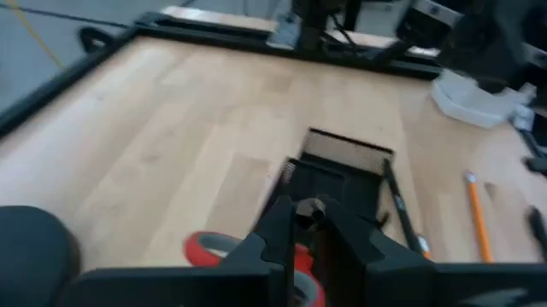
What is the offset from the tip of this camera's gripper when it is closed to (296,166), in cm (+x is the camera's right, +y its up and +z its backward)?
(1.6, 0.6, -24.2)

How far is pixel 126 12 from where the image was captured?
2682mm

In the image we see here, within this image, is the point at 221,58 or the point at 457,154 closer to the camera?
the point at 457,154

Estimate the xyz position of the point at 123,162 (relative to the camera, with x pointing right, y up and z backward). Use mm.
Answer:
(-190, -8, -344)

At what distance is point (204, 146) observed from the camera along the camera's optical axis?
373mm

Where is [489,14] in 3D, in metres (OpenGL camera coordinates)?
(0.143, 0.095, -0.184)

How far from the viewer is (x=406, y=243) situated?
29.3cm

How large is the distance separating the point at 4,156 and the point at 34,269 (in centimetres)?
19.9

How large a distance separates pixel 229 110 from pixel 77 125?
0.699 ft

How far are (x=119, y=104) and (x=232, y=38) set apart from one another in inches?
10.20

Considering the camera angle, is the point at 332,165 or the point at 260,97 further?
the point at 260,97

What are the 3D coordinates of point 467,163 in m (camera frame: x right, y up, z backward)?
(0.266, -0.010, -0.380)

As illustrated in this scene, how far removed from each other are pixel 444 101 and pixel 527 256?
0.254 metres

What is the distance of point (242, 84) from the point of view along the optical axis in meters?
0.476

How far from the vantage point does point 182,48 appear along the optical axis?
55.2 centimetres

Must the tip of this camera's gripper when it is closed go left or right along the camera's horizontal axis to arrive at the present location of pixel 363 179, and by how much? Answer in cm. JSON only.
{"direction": "right", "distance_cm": 9.9}

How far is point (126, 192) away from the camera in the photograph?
12.39 inches

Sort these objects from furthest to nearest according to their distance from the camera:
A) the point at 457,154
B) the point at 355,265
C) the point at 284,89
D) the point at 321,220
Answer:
the point at 284,89, the point at 457,154, the point at 321,220, the point at 355,265

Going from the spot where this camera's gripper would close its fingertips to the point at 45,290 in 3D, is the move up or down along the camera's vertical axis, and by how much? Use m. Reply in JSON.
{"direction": "down", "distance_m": 0.087}

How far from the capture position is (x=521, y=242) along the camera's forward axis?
0.301 meters

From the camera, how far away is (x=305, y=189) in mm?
329

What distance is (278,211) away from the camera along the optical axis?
9.0 centimetres

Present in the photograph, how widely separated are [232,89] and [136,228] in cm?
26.9

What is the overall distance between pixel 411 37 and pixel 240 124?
249 mm

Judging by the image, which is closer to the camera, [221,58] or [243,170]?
[243,170]

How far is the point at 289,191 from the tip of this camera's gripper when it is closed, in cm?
21.7

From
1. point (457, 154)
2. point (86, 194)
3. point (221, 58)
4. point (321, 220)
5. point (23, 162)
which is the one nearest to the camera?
point (321, 220)
